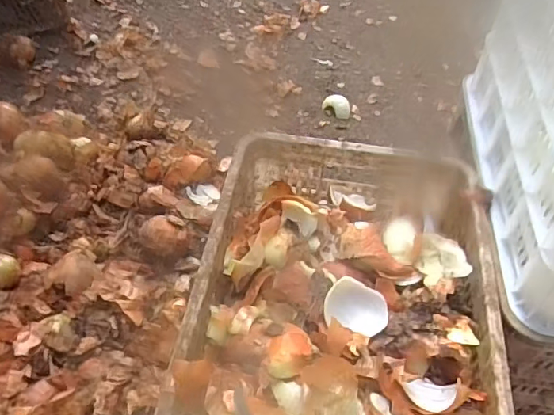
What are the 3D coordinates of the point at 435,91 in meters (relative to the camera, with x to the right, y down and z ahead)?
(0.426, -0.312, 1.367)

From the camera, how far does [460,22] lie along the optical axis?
158.2 cm

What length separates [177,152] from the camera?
1140 mm

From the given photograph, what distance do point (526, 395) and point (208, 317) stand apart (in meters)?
0.479

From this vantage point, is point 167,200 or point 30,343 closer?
point 30,343

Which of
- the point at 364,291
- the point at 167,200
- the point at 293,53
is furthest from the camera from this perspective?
the point at 293,53

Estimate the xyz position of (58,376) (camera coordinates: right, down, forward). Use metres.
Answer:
(-0.318, 0.246, 0.760)

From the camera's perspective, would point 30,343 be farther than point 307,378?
Yes

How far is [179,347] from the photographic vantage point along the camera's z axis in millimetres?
557

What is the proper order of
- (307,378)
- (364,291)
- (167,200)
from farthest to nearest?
(167,200), (364,291), (307,378)

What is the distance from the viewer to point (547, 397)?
2.387 feet

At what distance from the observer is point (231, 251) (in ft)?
2.287

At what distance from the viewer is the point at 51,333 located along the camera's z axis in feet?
2.645

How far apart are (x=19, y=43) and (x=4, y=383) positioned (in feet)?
3.208

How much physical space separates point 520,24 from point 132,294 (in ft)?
2.369

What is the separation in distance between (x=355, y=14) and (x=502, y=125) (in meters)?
1.046

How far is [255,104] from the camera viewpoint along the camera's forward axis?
1.304 meters

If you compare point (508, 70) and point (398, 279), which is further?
point (508, 70)

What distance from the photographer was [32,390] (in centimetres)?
74.0

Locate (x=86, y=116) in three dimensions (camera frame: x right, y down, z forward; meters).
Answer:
(-0.463, -0.223, 1.271)

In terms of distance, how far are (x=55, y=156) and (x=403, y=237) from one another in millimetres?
740

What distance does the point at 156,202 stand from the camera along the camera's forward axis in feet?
3.363

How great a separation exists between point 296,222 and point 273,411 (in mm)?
257
